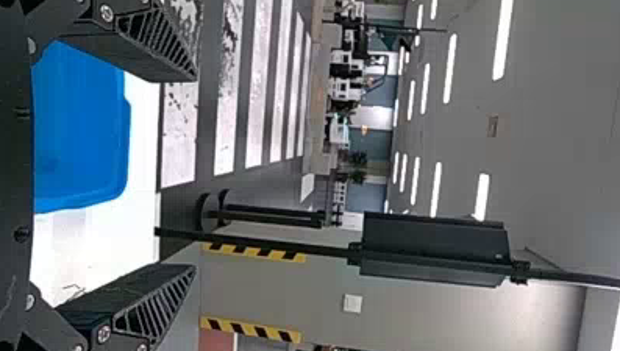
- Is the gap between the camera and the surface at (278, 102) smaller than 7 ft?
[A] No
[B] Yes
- [A]
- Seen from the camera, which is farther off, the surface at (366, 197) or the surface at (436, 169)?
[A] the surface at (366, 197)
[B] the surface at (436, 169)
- [A]
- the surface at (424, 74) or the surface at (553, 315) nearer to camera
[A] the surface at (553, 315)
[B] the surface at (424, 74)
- [A]
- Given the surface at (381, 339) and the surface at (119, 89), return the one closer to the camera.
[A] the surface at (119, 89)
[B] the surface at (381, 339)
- [A]
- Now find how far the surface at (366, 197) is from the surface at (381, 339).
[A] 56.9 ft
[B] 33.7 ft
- [B]
